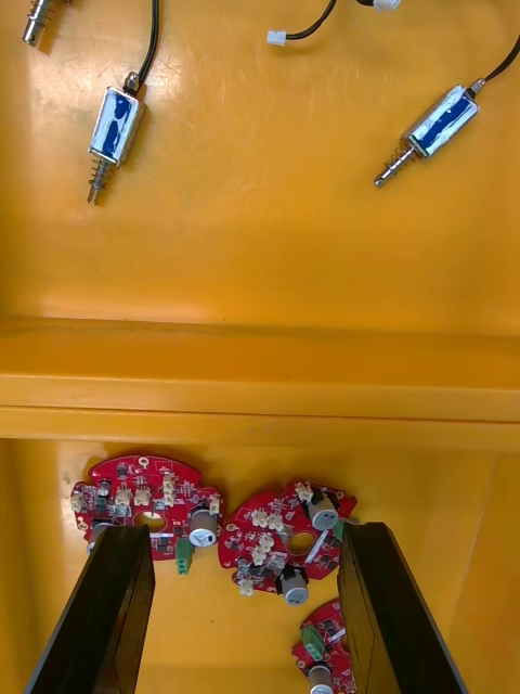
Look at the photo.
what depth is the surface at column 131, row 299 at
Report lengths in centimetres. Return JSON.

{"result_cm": 22.9}

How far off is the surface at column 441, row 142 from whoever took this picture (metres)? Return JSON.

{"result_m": 0.196}

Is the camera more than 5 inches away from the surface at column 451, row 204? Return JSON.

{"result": true}

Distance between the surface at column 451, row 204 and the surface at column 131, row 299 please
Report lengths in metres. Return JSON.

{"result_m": 0.175}

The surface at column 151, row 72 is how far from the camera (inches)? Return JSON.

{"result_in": 7.7}

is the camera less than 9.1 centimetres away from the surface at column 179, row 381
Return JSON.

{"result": false}

